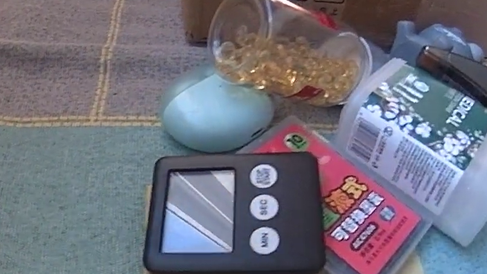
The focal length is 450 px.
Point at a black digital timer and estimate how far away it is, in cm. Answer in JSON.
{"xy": [221, 213], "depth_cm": 17.2}
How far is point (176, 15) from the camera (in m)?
0.30
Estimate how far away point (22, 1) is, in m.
0.29
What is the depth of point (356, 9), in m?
0.25
